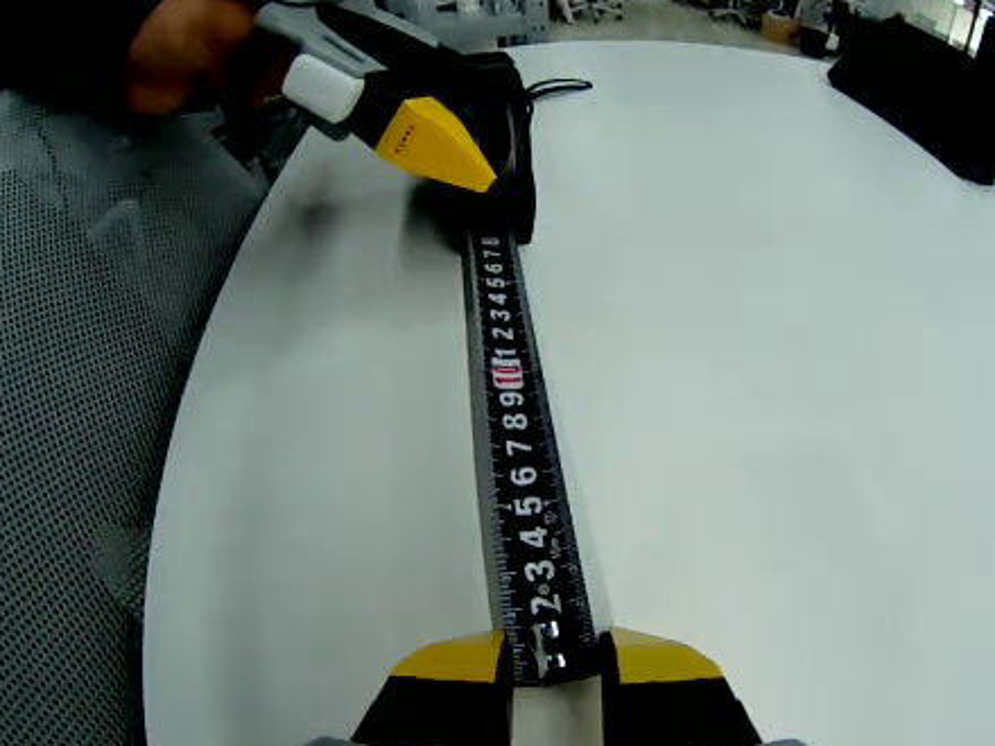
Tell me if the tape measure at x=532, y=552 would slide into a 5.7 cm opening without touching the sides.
Yes.

